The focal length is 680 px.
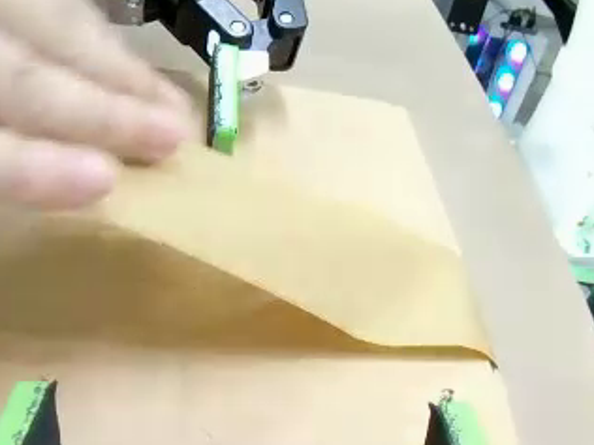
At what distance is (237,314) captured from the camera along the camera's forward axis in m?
0.18

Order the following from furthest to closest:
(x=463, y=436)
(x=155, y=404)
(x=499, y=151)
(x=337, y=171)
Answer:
1. (x=499, y=151)
2. (x=337, y=171)
3. (x=155, y=404)
4. (x=463, y=436)

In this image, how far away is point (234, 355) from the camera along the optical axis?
0.17 meters

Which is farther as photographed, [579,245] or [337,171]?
[579,245]

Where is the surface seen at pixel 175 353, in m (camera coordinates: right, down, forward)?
(-0.030, 0.033, 0.166)

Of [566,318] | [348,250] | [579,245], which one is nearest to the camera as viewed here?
[348,250]

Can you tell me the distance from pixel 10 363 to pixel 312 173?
12.6cm

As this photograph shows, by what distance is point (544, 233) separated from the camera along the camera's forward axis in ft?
1.47

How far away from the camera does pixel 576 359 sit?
36.2 centimetres

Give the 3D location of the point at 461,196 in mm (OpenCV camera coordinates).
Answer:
(112, -18, 455)

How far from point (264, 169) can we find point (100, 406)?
4.38 inches

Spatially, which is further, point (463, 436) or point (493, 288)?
point (493, 288)

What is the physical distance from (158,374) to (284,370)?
0.03 meters

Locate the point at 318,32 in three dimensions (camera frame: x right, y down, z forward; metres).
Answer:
(0.022, -0.168, 0.592)

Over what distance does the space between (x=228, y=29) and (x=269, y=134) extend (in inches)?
1.65

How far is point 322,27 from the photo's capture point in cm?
60.6

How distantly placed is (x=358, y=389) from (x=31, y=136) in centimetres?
10.2

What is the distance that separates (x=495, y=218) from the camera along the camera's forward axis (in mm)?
446

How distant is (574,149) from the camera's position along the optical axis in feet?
2.03

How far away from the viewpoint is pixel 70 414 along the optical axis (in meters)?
0.14

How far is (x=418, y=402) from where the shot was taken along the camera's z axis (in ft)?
0.56

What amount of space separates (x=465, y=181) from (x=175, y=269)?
0.32 meters

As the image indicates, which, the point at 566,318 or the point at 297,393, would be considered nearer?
the point at 297,393
